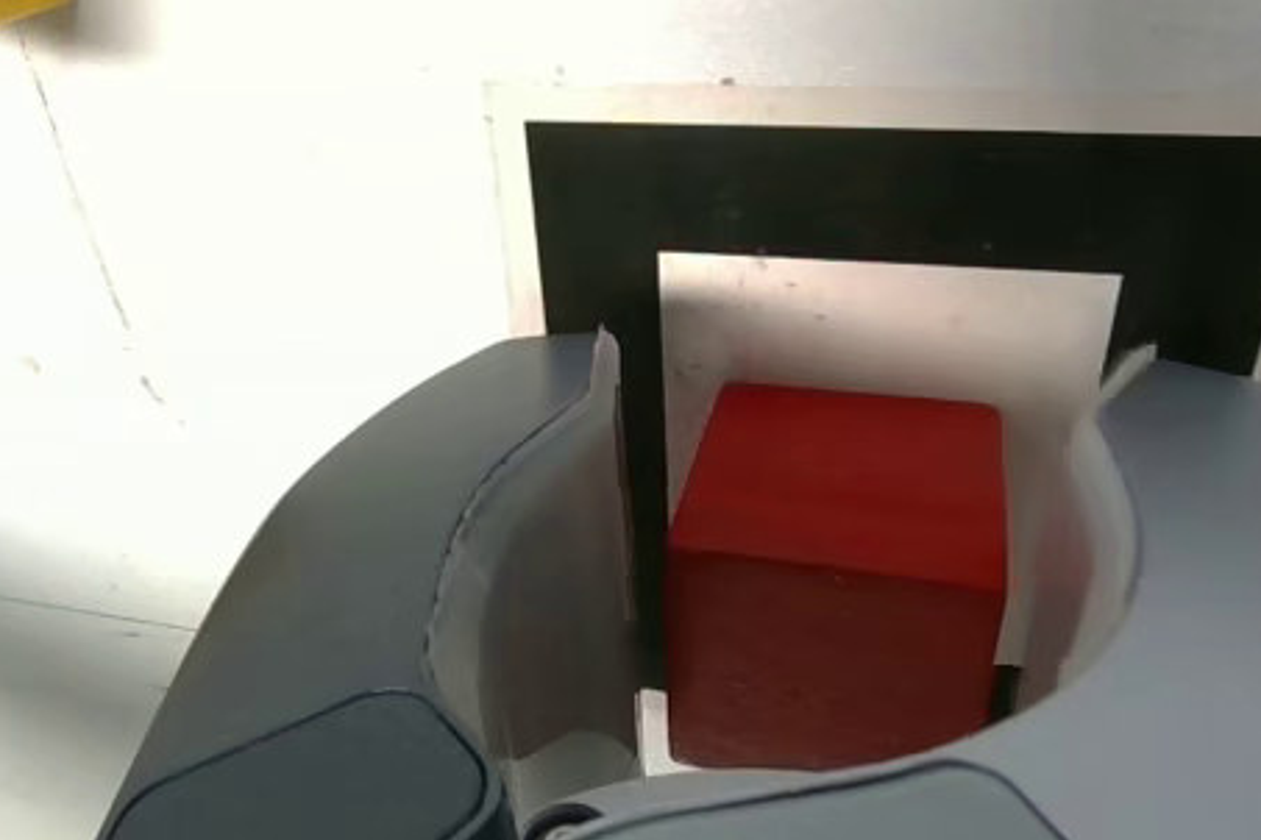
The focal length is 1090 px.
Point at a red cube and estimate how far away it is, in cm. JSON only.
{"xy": [839, 540], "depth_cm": 13.1}
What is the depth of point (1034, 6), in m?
0.12
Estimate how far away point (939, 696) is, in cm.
13.1
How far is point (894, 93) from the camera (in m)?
0.13
